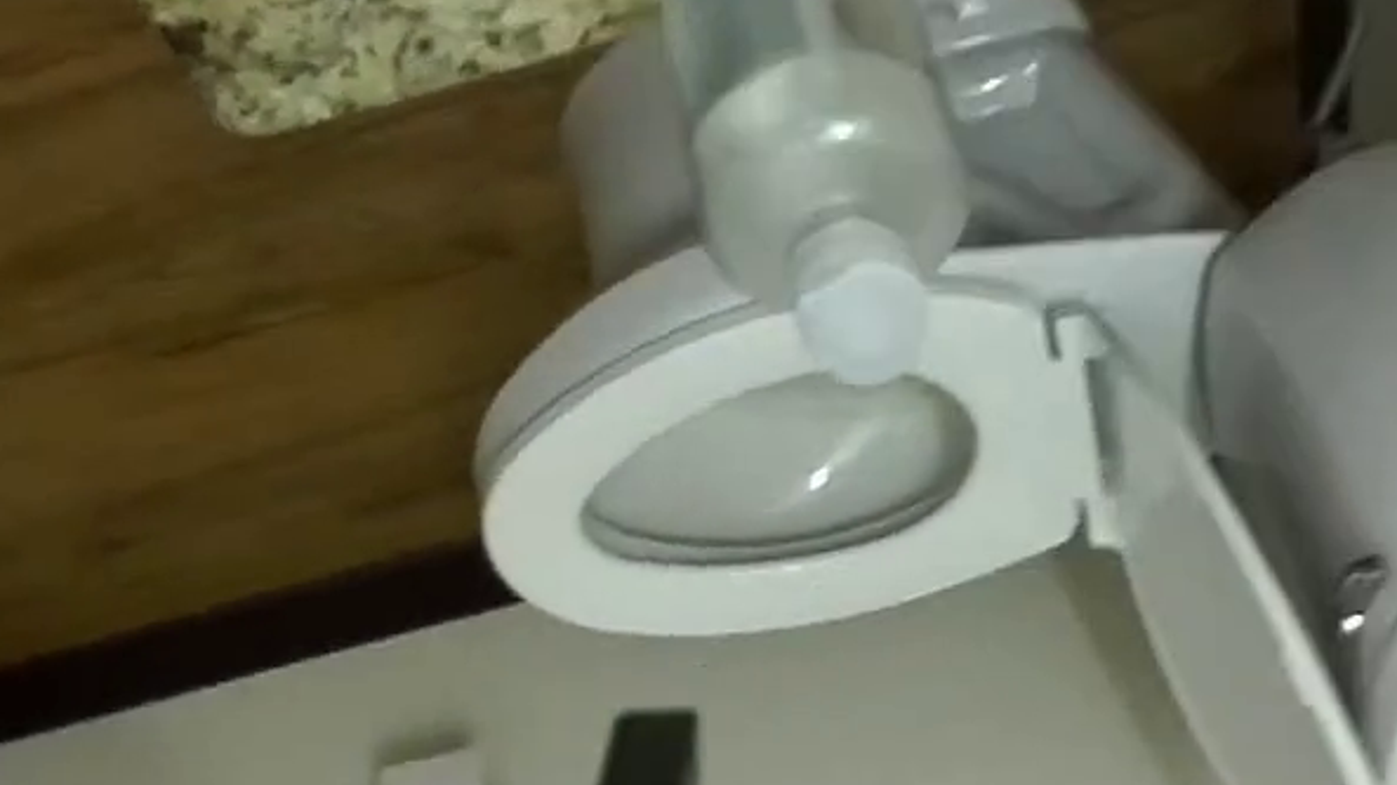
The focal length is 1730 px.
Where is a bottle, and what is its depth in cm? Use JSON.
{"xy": [811, 97], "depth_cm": 35.0}
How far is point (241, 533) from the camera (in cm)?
178.1
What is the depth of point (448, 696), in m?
1.750
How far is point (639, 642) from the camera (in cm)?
173.6
